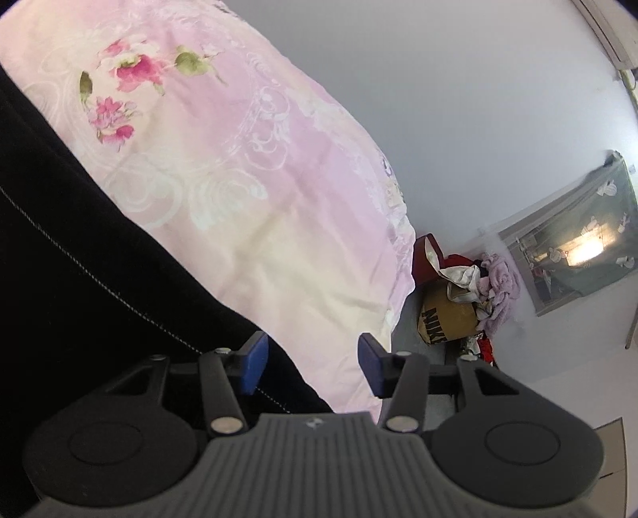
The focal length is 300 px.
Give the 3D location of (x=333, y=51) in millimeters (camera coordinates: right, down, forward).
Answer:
(61, -1041, 1139)

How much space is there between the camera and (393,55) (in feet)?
3.538

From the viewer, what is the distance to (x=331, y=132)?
1.323 feet

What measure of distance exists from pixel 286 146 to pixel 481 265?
150.4cm

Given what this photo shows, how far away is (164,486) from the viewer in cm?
3.6

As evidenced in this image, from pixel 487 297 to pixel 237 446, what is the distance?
1529 millimetres

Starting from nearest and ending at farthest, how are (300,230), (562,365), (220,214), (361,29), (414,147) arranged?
(220,214) < (300,230) < (361,29) < (414,147) < (562,365)

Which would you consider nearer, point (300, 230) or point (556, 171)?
point (300, 230)

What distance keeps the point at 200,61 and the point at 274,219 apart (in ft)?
0.815

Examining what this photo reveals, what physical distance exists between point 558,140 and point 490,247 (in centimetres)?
76.8

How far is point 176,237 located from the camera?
0.195 metres

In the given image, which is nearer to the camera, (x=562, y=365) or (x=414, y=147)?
(x=414, y=147)

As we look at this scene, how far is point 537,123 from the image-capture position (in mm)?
1018

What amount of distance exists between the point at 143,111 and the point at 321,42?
4.343 ft

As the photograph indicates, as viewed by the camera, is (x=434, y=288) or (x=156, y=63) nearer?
(x=156, y=63)

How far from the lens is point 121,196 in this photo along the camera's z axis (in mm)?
175

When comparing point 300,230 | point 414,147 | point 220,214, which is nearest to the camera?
point 220,214

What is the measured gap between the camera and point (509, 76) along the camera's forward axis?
94.0 centimetres

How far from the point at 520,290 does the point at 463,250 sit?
49.4cm

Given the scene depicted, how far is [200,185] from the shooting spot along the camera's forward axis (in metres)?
0.226

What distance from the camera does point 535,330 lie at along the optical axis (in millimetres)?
1691

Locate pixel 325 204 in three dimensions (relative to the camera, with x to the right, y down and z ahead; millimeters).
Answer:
(4, -68, 310)

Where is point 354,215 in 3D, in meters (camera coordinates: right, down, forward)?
(0.039, -0.061, 0.336)
